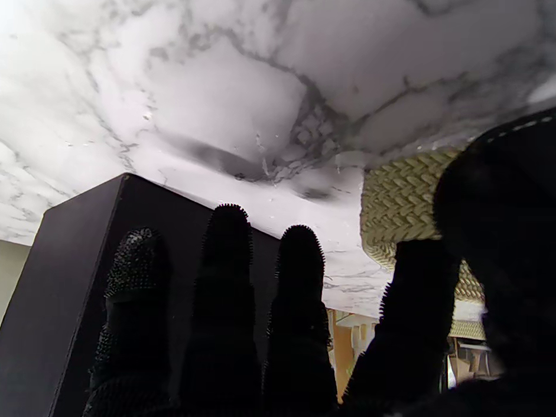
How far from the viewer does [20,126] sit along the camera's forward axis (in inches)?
5.47

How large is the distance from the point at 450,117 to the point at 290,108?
5.0cm

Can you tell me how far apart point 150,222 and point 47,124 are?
65mm

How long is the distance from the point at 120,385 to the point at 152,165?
0.333 feet

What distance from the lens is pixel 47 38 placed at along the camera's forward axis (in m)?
0.091

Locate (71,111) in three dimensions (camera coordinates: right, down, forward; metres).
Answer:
(-0.079, -0.037, 0.125)

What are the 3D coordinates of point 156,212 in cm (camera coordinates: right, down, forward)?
(-6.7, 0.2, 17.9)

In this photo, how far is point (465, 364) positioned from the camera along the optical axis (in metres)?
2.229

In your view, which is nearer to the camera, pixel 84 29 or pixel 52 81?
pixel 84 29

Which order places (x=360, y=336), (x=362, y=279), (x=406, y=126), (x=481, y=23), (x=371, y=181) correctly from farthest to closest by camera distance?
(x=360, y=336)
(x=362, y=279)
(x=371, y=181)
(x=406, y=126)
(x=481, y=23)

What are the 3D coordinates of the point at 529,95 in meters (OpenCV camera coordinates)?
(0.069, -0.031, 0.087)

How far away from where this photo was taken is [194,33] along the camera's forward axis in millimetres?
84

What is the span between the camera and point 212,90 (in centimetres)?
10.3

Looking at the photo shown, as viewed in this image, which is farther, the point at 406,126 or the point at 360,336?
the point at 360,336

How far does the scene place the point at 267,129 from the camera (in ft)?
0.389

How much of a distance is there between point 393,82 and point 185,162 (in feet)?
0.321

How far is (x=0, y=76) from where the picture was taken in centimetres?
11.0

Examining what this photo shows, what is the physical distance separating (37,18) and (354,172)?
0.380ft

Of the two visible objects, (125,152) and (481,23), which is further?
(125,152)

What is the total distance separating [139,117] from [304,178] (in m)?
0.073

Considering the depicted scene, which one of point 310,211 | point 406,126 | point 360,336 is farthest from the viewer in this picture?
point 360,336

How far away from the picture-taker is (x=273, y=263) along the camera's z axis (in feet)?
0.788

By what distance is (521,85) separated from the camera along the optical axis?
0.085 meters
